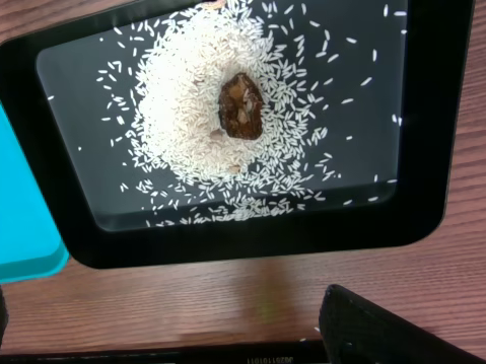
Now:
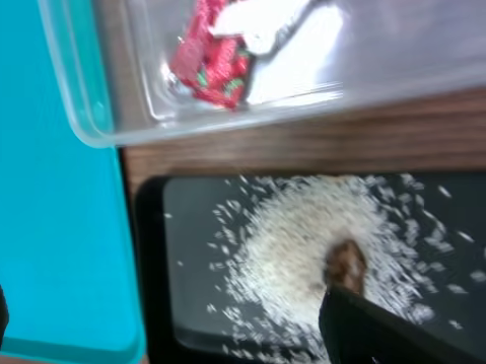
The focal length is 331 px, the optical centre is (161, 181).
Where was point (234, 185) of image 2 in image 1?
[111, 41]
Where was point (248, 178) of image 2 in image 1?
[123, 30]
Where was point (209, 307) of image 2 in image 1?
[122, 187]
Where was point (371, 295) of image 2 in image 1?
[272, 130]
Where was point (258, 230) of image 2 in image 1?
[147, 88]
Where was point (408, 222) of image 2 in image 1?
[297, 39]
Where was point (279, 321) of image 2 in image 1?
[192, 182]
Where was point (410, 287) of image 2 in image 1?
[306, 111]
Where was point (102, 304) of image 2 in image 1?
[18, 214]
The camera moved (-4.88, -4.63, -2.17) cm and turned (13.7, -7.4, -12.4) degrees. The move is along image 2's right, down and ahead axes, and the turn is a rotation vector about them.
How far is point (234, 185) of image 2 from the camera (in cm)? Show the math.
Match in image 1: (111, 41)
Lens distortion: small
Corrected for the turn = (111, 41) rotated by (-13.7, 7.4, 12.4) degrees = (177, 125)
Shift in y = 125 - 185 = -60 px
Pixels from centre = 125 - 181 = -56 px
Depth = (focal length * move down - pixels from centre * move ahead) / shift = (331 * (-4.63) - (-56) * (-2.17)) / (-60) = (-1532.53 - 121.52) / (-60) = -1654.05 / (-60) = 27.6 cm
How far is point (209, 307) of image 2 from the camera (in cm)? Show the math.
Match in image 1: (122, 187)
Lens distortion: small
Corrected for the turn = (122, 187) rotated by (-13.7, 7.4, 12.4) degrees = (155, 263)
Shift in x = 155 - 209 = -54 px
Pixels from centre = 155 - 161 = -6 px
Depth = (focal length * move right - pixels from centre * move ahead) / shift = (331 * (-4.88) - (-6) * (-2.17)) / (-54) = (-1615.28 - 13.02) / (-54) = -1628.3 / (-54) = 30.2 cm
